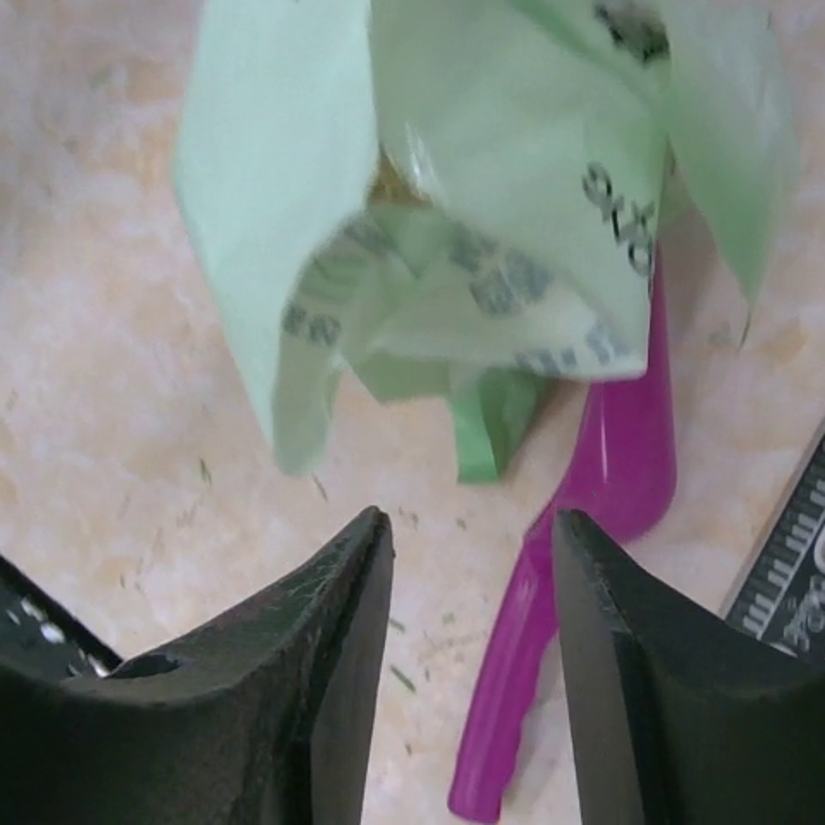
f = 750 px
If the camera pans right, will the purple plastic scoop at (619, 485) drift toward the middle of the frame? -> yes
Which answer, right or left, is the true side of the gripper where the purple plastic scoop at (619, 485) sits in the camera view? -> right
